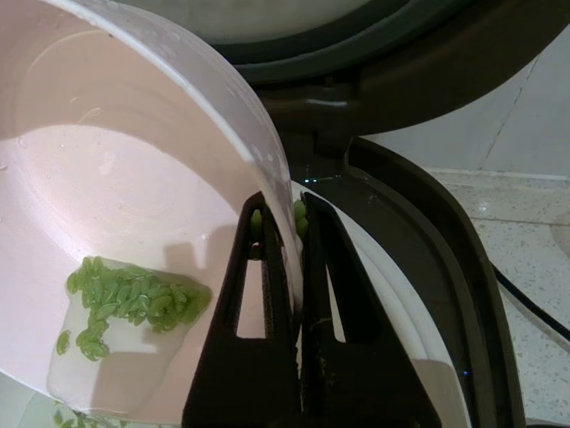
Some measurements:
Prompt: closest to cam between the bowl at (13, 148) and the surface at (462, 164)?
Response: The bowl at (13, 148)

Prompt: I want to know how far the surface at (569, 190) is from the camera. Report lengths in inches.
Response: 15.4 inches

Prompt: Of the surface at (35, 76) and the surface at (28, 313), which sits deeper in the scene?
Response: The surface at (28, 313)

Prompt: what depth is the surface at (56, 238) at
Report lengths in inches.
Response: 7.3 inches

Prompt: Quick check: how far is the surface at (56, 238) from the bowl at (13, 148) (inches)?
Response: 1.7 inches

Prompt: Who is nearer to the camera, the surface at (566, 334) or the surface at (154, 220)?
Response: The surface at (154, 220)

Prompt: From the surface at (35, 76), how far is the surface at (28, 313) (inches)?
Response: 3.8 inches

